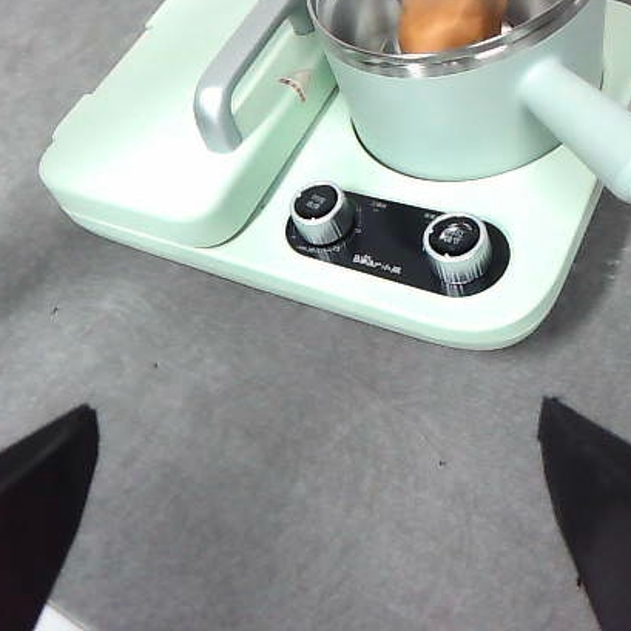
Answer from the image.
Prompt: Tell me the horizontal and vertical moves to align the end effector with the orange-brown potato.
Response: 7.1 centimeters right, 6.5 centimeters up

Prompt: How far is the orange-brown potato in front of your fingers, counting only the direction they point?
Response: Approx. 28.3 centimeters

